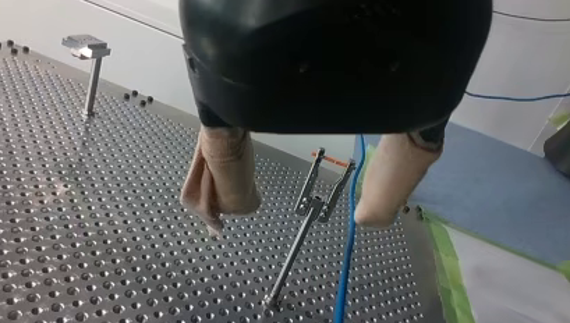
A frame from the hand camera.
Given the forked clip at (x=318, y=205) and the blue-grey mat at (x=505, y=188), the farther one from the lens is the blue-grey mat.
From the blue-grey mat at (x=505, y=188) to the forked clip at (x=318, y=205) it is 30.2 inches.
Looking through the camera, point (x=549, y=93) is about 51.4 inches away.
The estimated depth of point (x=88, y=10) from the camera is 46.8 inches.
Of point (x=18, y=170) and point (x=481, y=167), the one sitting further away is point (x=481, y=167).
